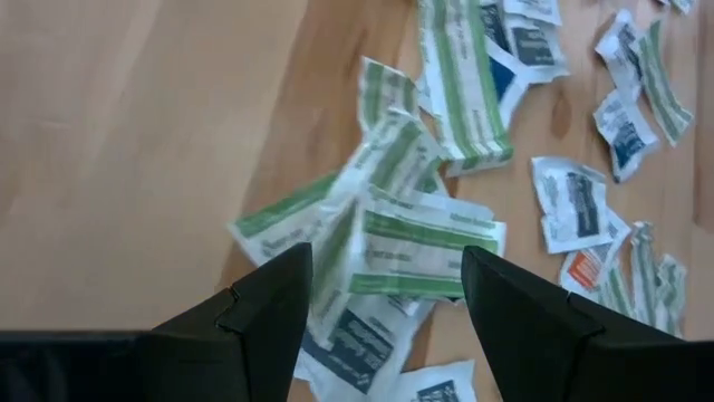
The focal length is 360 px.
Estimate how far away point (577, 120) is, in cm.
21.2
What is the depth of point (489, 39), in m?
0.173
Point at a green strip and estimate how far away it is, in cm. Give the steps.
Location: (253, 223)
Opposite edges: (240, 230), (330, 185)
Size in pixels = √((330 − 240)² + (230 − 185)²) = 101 px
Real size ≈ 3.5 cm
Distance from the camera = focal length × real size ÷ size in pixels = 360 × 3.5 ÷ 101 = 12.5 cm
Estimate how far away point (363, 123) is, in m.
0.132
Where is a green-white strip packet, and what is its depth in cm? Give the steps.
Location: (417, 236)
Opposite edges: (419, 295), (434, 209)
Size in pixels = √((434 − 419)² + (295 − 209)²) = 87 px
Real size ≈ 3.5 cm
Distance from the camera = focal length × real size ÷ size in pixels = 360 × 3.5 ÷ 87 = 14.5 cm
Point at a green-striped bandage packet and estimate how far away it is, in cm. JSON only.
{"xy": [474, 141], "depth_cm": 16.6}
